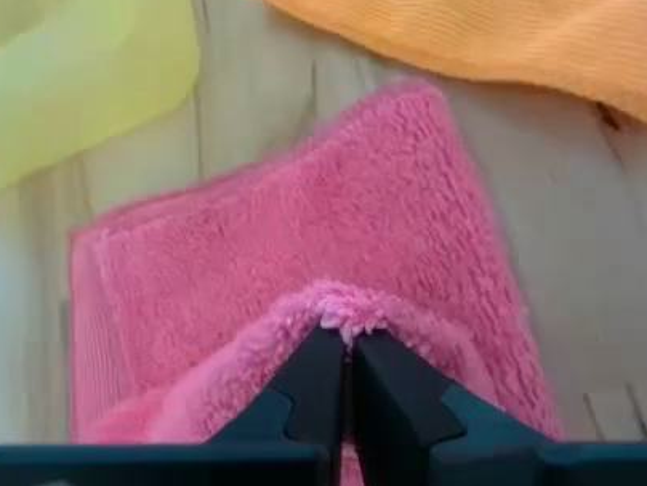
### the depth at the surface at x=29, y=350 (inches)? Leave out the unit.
8.1

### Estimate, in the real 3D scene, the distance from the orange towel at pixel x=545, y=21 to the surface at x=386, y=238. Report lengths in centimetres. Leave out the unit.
7.4

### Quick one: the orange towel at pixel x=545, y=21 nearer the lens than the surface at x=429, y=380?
No

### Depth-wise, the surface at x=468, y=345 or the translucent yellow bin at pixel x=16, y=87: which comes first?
surface at x=468, y=345

